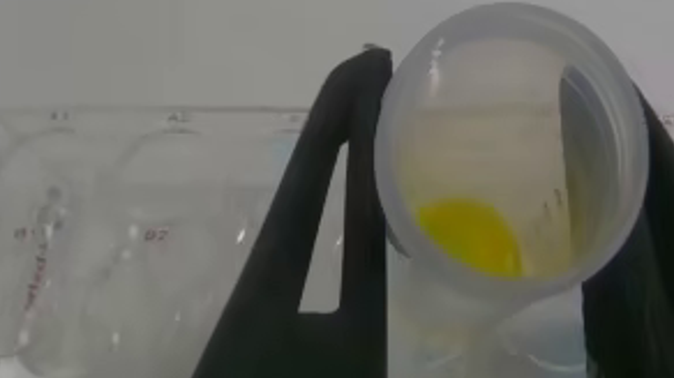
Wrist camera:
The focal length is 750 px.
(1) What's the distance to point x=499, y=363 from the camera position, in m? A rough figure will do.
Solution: 0.26 m
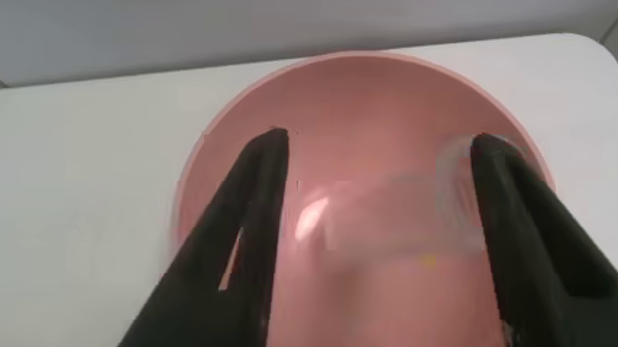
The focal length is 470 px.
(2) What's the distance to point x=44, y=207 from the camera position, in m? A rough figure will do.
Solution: 0.27 m
